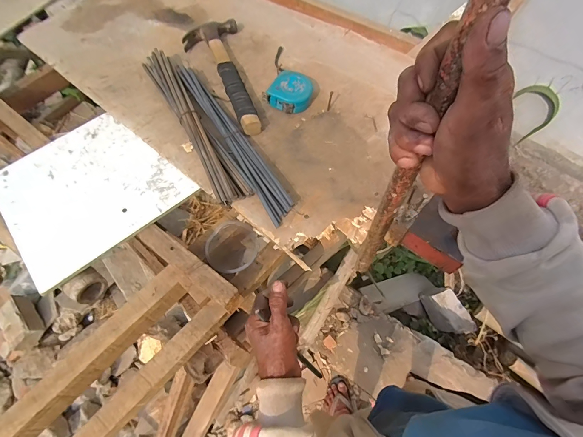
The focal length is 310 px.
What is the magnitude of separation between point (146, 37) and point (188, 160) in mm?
417

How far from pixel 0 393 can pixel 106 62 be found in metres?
1.43

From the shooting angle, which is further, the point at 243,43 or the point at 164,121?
the point at 243,43

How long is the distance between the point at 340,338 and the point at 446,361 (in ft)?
1.46

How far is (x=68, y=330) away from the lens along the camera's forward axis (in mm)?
1339

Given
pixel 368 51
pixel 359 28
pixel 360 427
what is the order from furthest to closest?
pixel 359 28, pixel 368 51, pixel 360 427

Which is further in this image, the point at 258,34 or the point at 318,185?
the point at 258,34

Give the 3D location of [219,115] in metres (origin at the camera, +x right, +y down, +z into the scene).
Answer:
(-0.136, -0.194, 0.581)

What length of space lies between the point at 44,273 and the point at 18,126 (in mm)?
393

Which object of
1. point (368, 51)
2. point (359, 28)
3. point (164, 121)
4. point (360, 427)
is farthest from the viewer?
point (359, 28)

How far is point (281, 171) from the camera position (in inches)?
21.30

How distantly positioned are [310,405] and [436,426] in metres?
1.07

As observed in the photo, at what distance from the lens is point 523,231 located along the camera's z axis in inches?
9.33

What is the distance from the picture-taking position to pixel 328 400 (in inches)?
48.28

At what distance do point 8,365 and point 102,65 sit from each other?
4.678 ft

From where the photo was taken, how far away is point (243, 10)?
2.568 feet

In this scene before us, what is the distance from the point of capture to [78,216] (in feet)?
1.71

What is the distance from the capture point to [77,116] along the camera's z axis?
2.16m

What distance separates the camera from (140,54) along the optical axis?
718mm

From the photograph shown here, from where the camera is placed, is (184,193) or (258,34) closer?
(184,193)

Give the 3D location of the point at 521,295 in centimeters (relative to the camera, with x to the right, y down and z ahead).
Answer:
(20.5, 6.8, 27.4)

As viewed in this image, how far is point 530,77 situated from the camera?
1.04 m

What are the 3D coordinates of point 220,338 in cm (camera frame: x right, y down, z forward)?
(-11.8, 20.1, 51.7)
